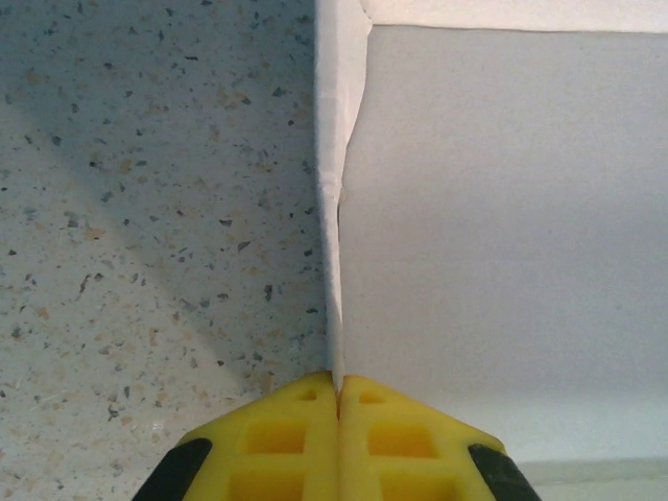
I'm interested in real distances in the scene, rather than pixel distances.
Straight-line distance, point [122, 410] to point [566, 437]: 0.13 meters.
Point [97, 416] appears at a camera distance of 0.11 meters.
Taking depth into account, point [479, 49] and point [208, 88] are 0.07 meters apart.
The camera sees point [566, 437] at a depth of 0.12 meters.
